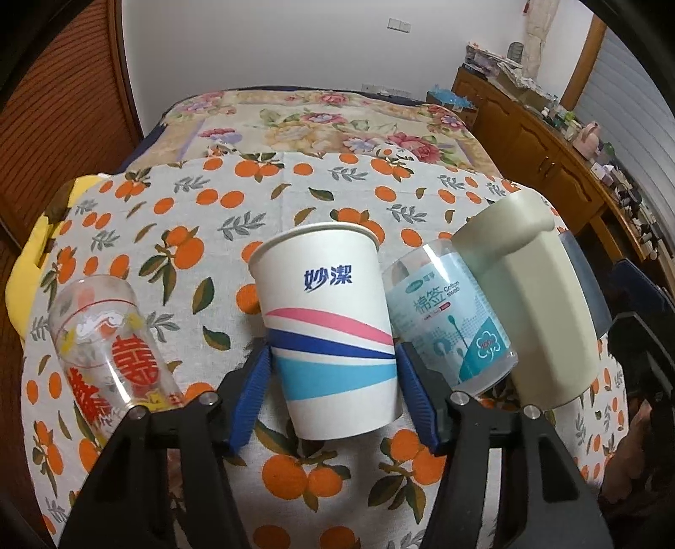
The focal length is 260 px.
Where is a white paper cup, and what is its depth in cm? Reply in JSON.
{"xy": [329, 330], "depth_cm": 9.4}
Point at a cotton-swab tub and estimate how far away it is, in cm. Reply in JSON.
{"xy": [451, 321], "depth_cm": 11.0}
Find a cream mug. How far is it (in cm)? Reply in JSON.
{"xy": [531, 304], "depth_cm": 11.4}
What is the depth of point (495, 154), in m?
1.325
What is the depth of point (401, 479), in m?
0.114
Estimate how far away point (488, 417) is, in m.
0.064
